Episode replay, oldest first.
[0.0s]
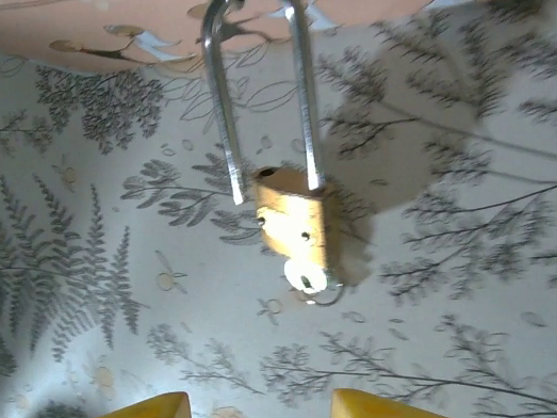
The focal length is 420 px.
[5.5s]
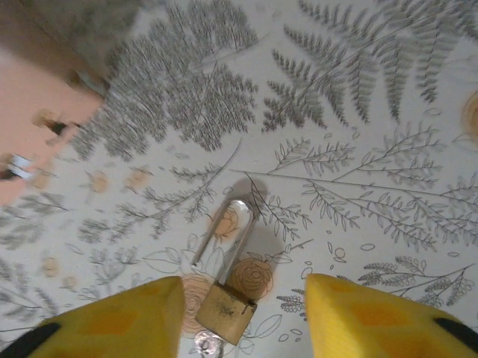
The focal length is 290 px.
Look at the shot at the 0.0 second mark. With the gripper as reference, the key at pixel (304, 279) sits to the right.
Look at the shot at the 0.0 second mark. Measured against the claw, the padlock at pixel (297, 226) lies right.
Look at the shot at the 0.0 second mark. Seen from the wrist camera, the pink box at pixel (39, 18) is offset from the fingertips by 6.3cm to the left.
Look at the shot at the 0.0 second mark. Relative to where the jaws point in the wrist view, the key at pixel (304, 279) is 0.3cm up.
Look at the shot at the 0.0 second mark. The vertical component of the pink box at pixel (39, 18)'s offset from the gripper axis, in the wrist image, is 8.3cm up.
